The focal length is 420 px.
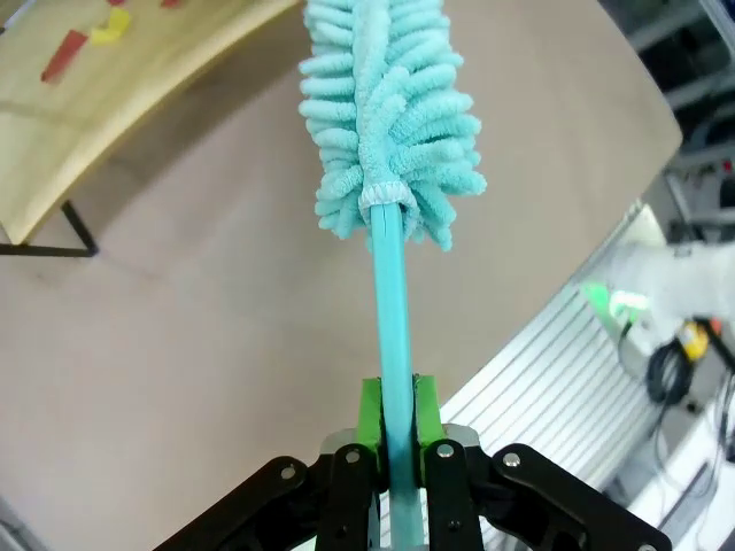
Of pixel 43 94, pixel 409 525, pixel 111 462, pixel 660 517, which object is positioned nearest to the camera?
pixel 409 525

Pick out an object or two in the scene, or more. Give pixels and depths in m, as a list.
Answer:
- duster [392, 116]: 0.115 m

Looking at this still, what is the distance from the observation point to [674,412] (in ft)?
2.297

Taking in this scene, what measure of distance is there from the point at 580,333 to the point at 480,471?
2.172 ft

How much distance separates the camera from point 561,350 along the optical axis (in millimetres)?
659

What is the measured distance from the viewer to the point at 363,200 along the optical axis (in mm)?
121

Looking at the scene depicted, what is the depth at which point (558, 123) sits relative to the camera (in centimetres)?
49.7

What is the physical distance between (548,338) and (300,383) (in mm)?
429

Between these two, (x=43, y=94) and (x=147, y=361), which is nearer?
(x=43, y=94)

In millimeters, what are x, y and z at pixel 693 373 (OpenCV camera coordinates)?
(703, 198, 704)

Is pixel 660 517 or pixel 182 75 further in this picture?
pixel 660 517

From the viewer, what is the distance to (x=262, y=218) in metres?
0.435

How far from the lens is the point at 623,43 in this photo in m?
0.519

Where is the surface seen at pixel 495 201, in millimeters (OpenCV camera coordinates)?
(150, -98, 482)

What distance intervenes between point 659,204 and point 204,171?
6.631 ft

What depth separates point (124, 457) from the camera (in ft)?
1.348

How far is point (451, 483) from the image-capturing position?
0.088m

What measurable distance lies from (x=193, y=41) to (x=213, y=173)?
6.90 inches
